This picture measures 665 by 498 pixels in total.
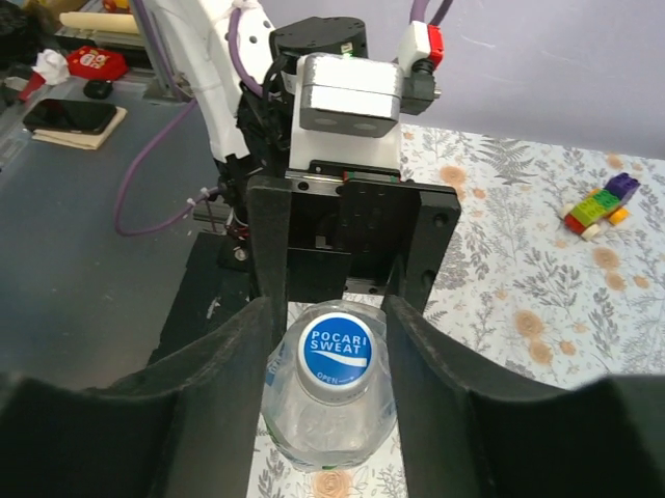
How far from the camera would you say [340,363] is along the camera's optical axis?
0.14m

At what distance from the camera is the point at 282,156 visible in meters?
0.32

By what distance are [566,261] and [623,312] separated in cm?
9.9

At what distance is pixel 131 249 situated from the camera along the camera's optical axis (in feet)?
1.98

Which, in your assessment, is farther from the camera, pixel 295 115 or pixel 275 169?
pixel 275 169

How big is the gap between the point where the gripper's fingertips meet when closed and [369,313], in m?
0.02

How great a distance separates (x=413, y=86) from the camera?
0.17 m

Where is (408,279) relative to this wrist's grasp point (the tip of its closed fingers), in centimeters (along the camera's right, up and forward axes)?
(4.2, 0.5, 6.8)

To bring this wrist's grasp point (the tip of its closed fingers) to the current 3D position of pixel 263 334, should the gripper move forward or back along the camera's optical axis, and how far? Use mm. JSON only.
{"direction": "back", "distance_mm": 24}

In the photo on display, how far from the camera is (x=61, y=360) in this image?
51.1cm

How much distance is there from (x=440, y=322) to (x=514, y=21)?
19.20 inches

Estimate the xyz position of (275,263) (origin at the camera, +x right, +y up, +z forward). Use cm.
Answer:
(-2.9, -0.5, 21.0)

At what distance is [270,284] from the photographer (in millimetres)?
211

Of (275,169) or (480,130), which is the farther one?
(480,130)

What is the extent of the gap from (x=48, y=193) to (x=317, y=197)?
0.64m

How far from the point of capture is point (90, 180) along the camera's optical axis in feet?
2.23

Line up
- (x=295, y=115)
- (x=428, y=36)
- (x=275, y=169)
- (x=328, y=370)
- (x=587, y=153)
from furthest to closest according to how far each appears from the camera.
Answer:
(x=587, y=153) > (x=275, y=169) > (x=295, y=115) > (x=428, y=36) > (x=328, y=370)

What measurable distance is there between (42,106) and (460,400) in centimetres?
94.4

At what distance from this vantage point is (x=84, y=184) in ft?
2.21

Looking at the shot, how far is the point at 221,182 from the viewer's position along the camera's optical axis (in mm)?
539

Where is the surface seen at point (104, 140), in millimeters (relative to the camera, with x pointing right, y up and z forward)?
(-411, 204, 728)

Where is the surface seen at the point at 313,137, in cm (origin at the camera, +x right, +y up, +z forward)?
(-1.0, 6.0, 21.0)

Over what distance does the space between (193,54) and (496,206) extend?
492 millimetres

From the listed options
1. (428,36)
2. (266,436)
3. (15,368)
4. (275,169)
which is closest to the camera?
(428,36)

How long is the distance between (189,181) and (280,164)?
41.0 cm

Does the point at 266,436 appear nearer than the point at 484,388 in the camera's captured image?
No

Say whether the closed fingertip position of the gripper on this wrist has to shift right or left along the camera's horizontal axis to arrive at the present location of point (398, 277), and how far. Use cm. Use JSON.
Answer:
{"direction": "right", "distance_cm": 3.8}
